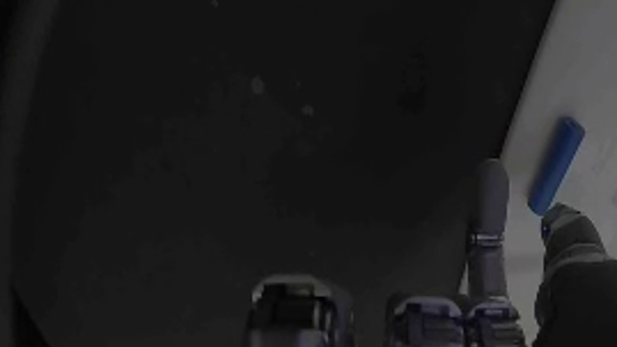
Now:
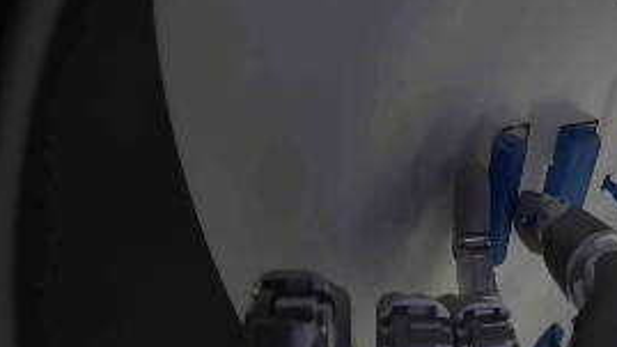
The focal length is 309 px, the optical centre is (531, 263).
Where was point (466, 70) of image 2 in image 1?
out of view
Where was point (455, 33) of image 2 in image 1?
out of view
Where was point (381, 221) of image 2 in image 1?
[581, 160]
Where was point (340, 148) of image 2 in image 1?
[587, 106]
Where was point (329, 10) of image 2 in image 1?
[613, 34]
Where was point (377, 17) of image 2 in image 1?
out of view
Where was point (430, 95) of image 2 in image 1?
out of view
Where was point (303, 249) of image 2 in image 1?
[542, 148]
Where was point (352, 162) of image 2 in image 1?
[587, 117]
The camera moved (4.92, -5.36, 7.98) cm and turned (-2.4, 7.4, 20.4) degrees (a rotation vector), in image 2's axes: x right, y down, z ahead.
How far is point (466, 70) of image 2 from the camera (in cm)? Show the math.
In image 1: out of view, so can't triangulate
Depth: about 12.0 cm
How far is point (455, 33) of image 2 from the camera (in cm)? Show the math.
In image 1: out of view, so can't triangulate
Depth: about 10.7 cm
